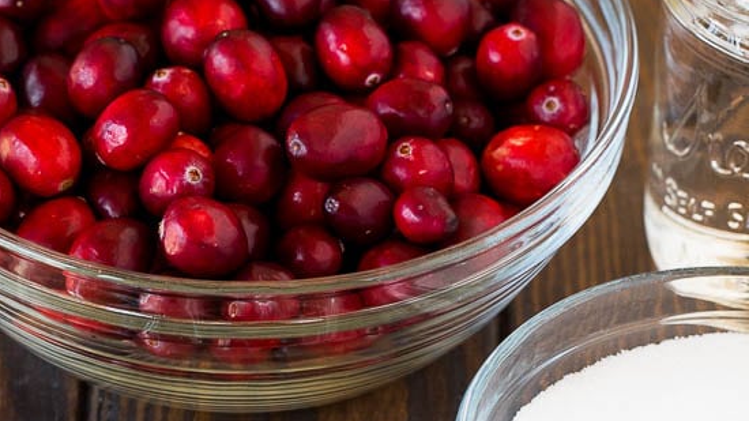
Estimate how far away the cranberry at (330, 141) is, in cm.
78.0
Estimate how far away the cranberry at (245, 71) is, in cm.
79.5
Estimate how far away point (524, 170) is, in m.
0.801
